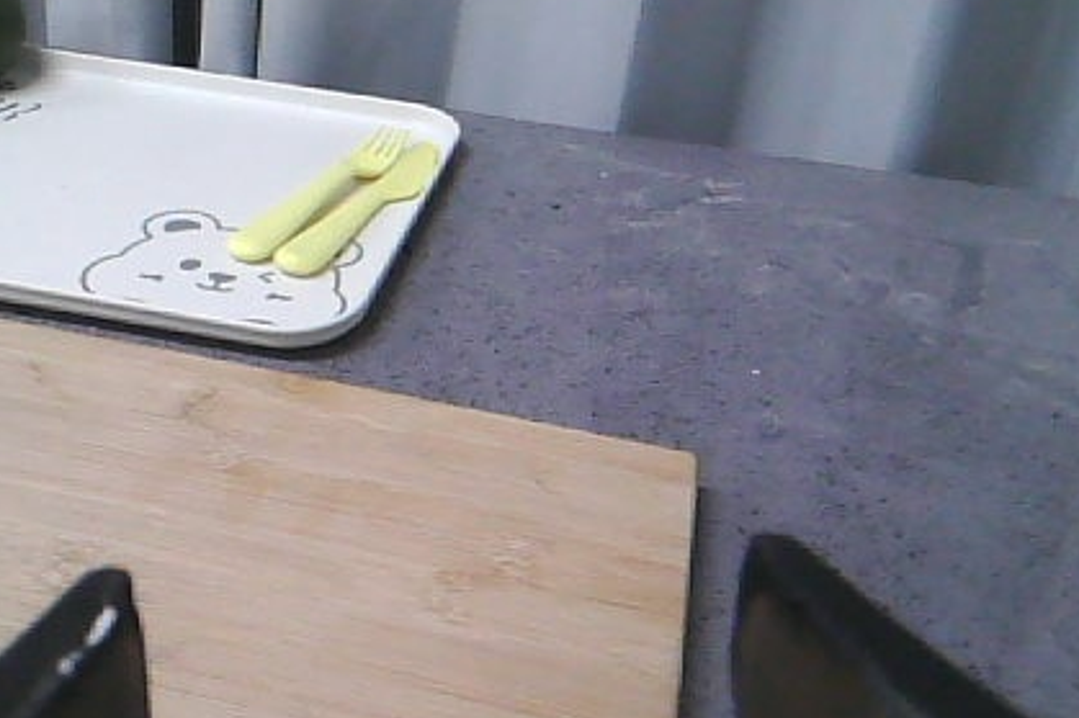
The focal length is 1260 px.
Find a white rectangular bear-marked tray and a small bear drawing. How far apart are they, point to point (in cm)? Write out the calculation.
White rectangular bear-marked tray: pixel (86, 186), depth: about 62.1 cm
Small bear drawing: pixel (178, 266), depth: about 55.7 cm
Offset across the image: about 7.1 cm
Depth offset = 62.1 - 55.7 = 6.4 cm
Total distance = sqrt(offset across the image^2 + depth offset^2) = sqrt(7.1^2 + 6.4^2) = 9.6 cm
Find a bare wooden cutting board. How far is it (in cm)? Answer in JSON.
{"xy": [413, 606], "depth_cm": 36.1}
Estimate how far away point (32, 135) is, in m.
0.669
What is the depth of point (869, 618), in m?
0.096
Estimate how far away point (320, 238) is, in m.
0.579
